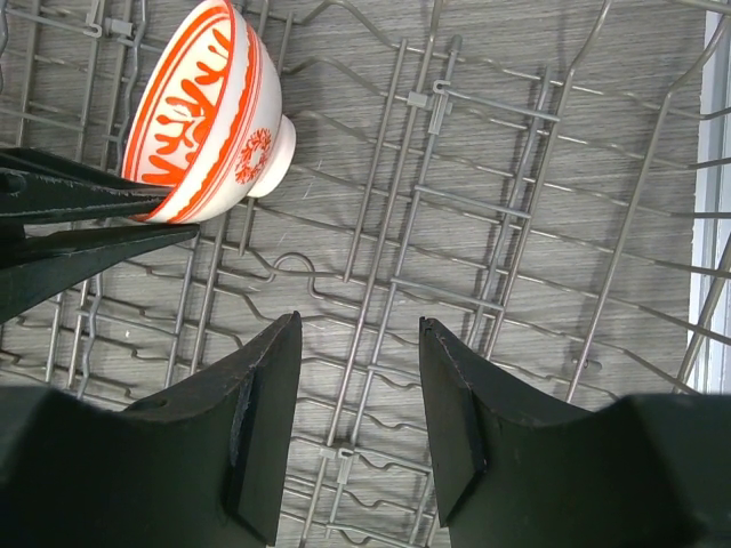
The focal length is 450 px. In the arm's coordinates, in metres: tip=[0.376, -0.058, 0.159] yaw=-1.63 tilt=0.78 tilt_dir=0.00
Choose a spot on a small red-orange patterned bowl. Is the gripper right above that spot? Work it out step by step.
Small red-orange patterned bowl: pixel (211, 137)
Going straight down, the gripper lands at: (374, 281)
Error right in the picture ≈ -0.063 m
Error up in the picture ≈ 0.070 m
Picture right, in the arm's axes = (cos(yaw), sin(yaw)) = (cos(-1.63), sin(-1.63)) = (-0.059, -0.998)
Picture up, in the arm's axes = (-sin(yaw), cos(yaw)) = (0.998, -0.059)
Move = error right × picture right + error up × picture up = -0.063 × (-0.059, -0.998) + 0.070 × (0.998, -0.059) = (0.074, 0.059) m
Goal = tip + move = (0.376, -0.058) + (0.074, 0.059) = (0.450, 0.001) m
Length of the move = √(0.074² + 0.059²) = 0.095 m
Lined up (within 0.02 m)? 0.095 ≥ 0.02, so no
